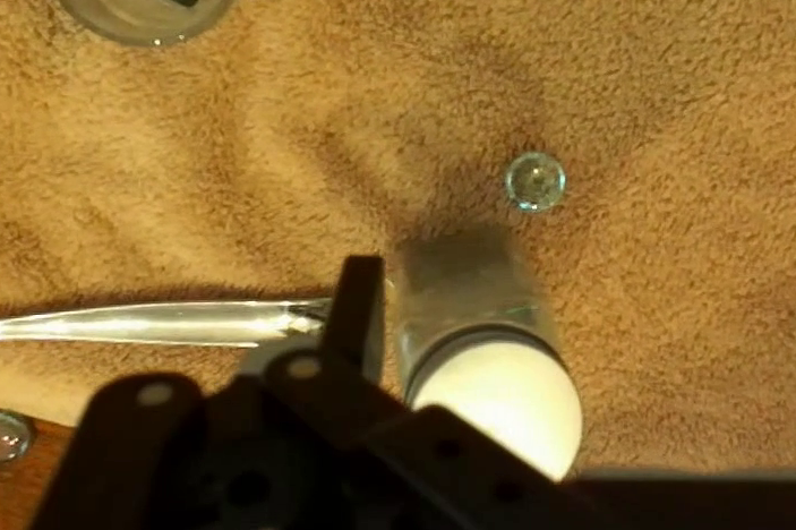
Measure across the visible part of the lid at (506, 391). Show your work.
Real span: about 4.0 cm
Endpoints: (433, 353), (581, 430)
Span in pixels = sqrt((581 - 433)^2 + (430 - 353)^2) = 167 px
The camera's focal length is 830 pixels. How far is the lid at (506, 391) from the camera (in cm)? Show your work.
Distance = focal length * real span / span in pixels = 830 * 4.0 / 167 = 19.9 cm
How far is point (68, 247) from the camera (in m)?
0.283
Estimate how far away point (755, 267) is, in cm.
30.1
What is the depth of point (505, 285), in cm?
23.0
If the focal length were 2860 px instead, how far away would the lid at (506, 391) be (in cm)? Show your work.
Distance = focal length * real span / span in pixels = 2860 * 4.0 / 167 = 68.5 cm
